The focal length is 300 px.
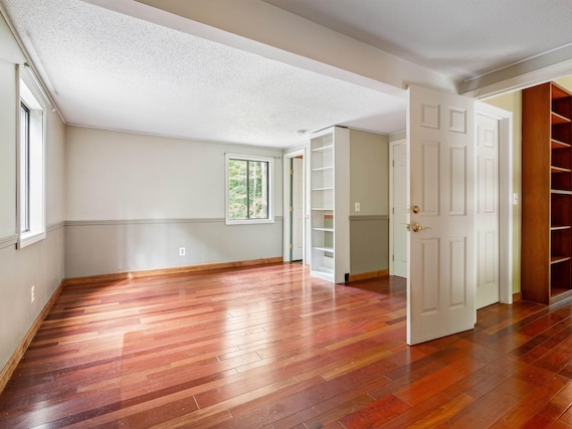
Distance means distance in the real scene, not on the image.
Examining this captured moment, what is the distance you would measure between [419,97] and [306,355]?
218cm

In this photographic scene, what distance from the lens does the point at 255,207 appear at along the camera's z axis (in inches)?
234

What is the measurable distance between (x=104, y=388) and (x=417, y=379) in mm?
1942

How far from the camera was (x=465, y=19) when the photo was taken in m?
1.85

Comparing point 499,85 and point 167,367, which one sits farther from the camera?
point 499,85

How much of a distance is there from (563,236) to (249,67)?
4.30 m

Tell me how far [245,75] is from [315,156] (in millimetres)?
2531

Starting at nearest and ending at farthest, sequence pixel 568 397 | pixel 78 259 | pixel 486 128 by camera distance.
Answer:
pixel 568 397
pixel 486 128
pixel 78 259

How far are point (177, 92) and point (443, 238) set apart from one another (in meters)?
2.88

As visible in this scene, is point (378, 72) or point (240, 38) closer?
point (240, 38)

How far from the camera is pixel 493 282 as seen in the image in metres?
3.30

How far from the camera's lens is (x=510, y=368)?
1986mm

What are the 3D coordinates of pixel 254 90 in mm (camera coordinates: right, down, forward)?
(-305, -1230, 3016)

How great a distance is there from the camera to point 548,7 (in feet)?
5.64

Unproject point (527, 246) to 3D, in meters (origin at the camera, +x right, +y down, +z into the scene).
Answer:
(2.79, 0.37, 3.38)

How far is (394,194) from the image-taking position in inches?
189

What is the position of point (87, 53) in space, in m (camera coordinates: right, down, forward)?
(-1.49, -1.21, 2.34)

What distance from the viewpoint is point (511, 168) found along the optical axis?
3.22 metres

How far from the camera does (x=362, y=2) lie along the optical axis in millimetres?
1726

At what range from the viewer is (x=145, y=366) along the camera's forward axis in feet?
7.03

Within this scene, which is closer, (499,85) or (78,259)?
(499,85)

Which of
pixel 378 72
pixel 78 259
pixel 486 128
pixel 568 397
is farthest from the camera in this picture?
pixel 78 259

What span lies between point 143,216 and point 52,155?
1.60 meters
